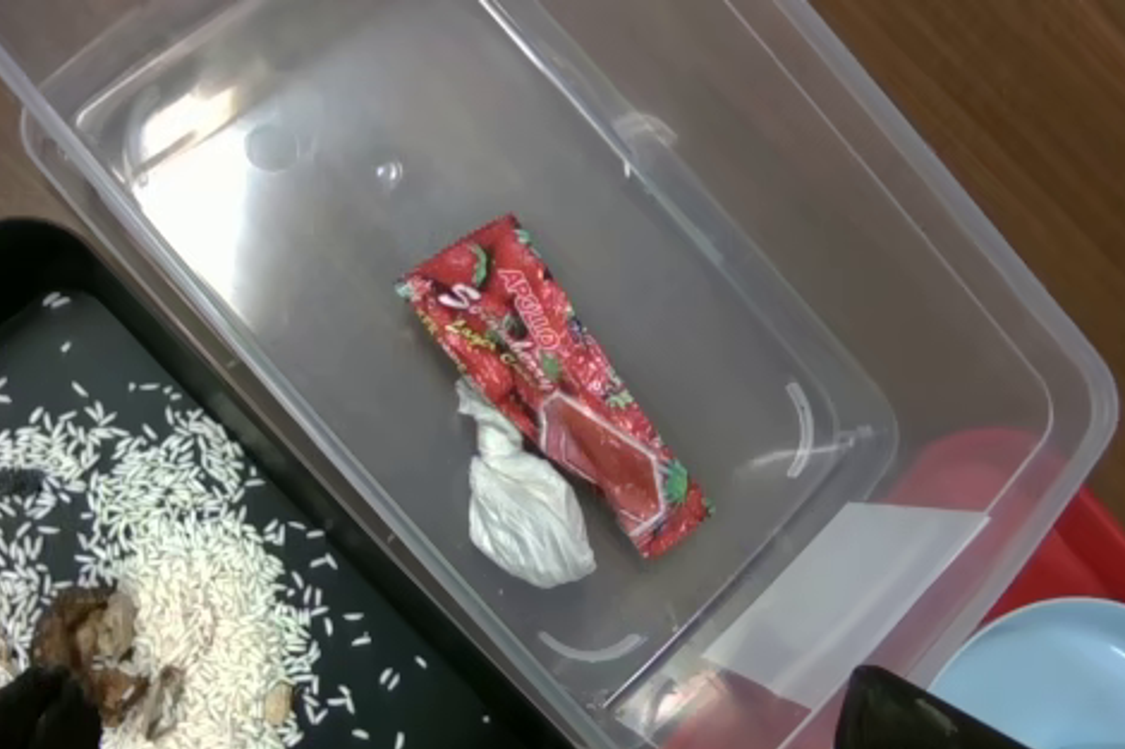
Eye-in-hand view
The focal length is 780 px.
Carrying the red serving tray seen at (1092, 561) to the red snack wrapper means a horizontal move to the left in the frame.
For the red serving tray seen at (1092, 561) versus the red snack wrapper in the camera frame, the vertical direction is down.
